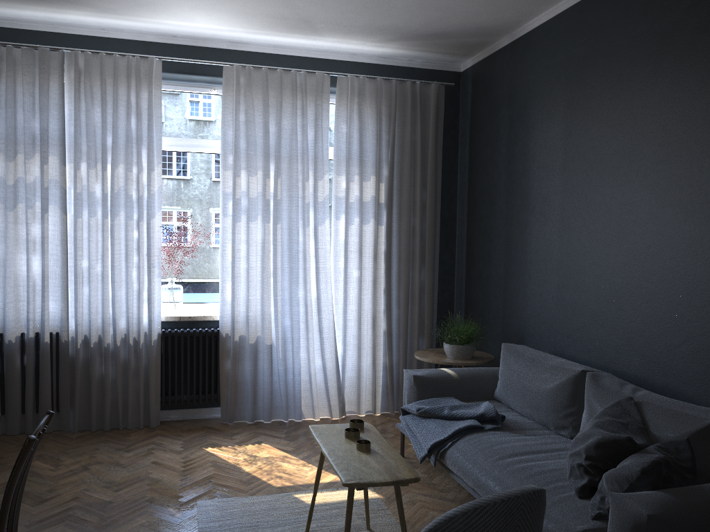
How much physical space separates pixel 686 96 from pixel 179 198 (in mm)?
3672

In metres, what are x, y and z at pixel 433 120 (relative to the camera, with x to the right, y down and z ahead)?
(0.65, -1.29, 5.11)

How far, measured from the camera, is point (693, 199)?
2917 millimetres

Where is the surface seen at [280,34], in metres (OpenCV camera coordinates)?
(-0.56, -1.82, 4.64)

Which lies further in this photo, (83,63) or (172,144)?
(172,144)

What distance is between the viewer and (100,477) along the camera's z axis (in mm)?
3705

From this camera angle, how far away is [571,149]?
12.6 feet

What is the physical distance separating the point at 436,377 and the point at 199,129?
2.79 metres

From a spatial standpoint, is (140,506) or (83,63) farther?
(83,63)

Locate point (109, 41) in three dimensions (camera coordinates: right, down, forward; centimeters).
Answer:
(-185, -176, 462)

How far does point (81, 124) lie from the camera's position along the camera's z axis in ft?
14.6

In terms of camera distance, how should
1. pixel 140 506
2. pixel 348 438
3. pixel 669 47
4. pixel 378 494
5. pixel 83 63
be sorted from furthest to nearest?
pixel 83 63
pixel 378 494
pixel 140 506
pixel 669 47
pixel 348 438

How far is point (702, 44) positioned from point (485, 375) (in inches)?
89.7

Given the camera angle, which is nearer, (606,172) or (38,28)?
(606,172)

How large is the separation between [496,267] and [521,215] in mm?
521

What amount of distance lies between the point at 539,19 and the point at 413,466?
123 inches

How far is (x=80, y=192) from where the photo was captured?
443cm

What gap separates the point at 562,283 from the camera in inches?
155

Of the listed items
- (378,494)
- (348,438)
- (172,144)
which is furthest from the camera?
(172,144)

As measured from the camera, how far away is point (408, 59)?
5214 mm

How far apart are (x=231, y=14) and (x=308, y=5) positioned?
1.89ft

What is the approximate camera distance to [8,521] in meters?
2.07

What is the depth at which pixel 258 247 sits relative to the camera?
484cm
